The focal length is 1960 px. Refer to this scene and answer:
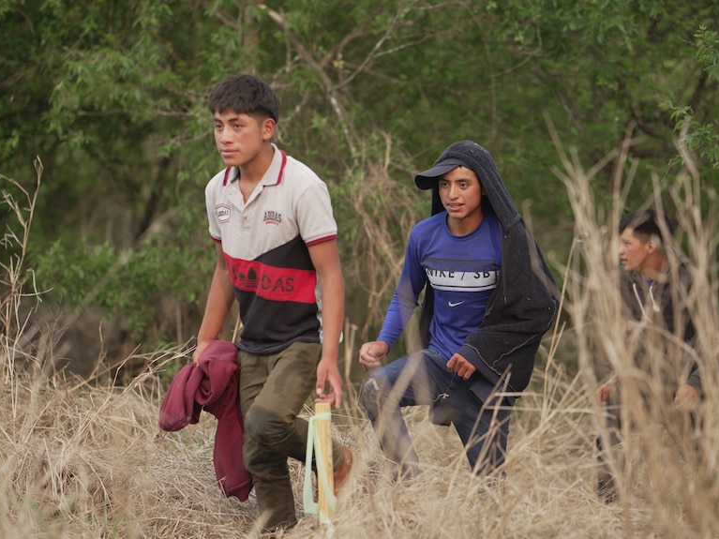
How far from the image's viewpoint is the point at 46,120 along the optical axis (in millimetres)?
16667

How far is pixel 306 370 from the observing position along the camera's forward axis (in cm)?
790

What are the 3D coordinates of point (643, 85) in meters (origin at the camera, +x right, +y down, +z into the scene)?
(2.10, -1.36, 14.51)

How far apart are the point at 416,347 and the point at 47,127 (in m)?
8.90

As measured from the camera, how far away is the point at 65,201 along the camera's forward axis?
23.0m

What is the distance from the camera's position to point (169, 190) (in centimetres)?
1941

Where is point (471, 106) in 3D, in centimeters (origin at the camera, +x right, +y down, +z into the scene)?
(91, -134, 1606)

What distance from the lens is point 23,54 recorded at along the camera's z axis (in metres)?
16.8

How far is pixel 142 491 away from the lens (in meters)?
8.01

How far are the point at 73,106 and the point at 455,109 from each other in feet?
10.6

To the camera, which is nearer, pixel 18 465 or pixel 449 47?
pixel 18 465

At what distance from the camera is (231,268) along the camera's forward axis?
820 centimetres

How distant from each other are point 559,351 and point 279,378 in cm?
908

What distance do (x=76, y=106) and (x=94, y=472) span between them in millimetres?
6753

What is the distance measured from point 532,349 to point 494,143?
756 centimetres

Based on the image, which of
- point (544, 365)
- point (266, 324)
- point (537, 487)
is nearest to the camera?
point (537, 487)

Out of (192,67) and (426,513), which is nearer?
(426,513)

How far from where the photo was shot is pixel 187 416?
26.1 ft

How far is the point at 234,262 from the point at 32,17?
8.62m

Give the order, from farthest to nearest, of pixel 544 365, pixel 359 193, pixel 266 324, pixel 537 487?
pixel 544 365 → pixel 359 193 → pixel 266 324 → pixel 537 487

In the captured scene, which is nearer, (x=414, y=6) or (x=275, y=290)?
(x=275, y=290)

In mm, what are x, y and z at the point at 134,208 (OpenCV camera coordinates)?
(-2515, -681, 21932)

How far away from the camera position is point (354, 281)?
14719 millimetres
